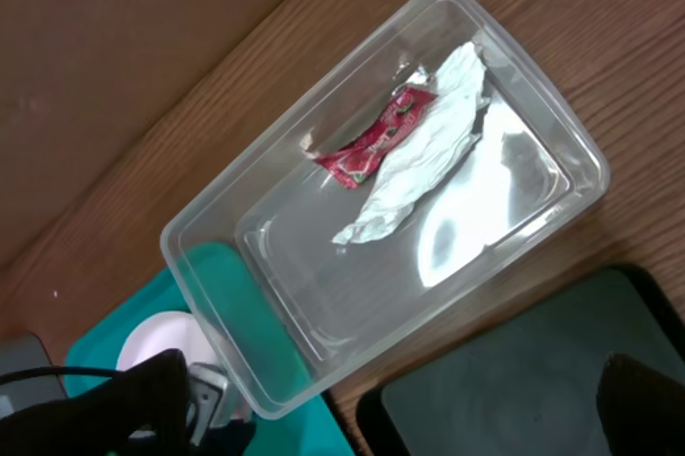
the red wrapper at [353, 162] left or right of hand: Left
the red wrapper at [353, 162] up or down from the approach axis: Down
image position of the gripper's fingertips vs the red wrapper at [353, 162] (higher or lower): Lower
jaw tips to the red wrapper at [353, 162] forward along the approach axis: 11.9 inches
